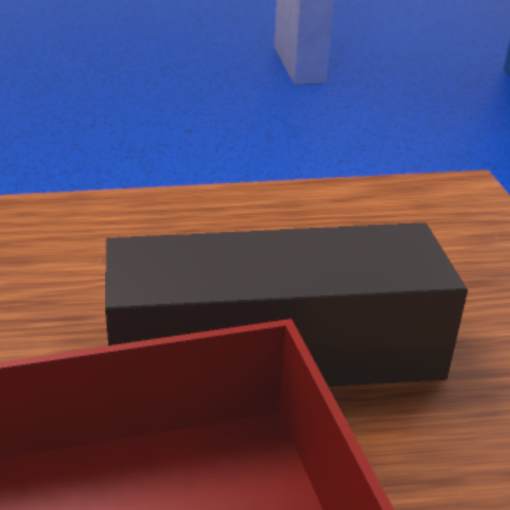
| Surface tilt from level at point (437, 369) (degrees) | 90° |
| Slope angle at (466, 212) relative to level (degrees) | 0° |
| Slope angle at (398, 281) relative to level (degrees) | 0° |
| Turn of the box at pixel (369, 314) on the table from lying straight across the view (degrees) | 8° |
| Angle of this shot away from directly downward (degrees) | 57° |
